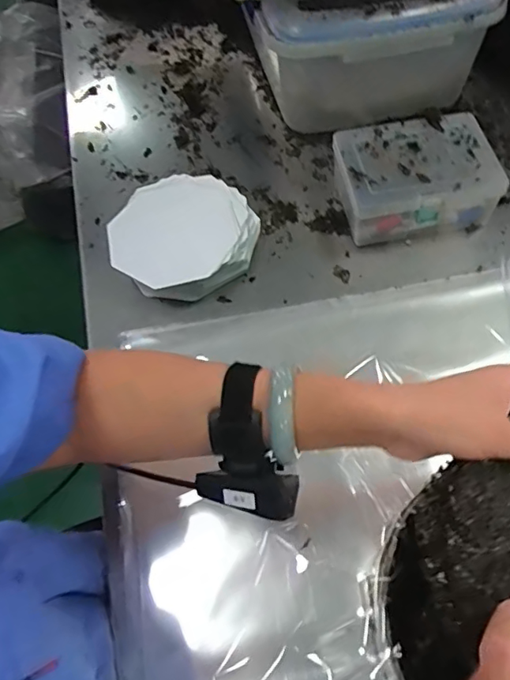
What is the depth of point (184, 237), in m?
0.584
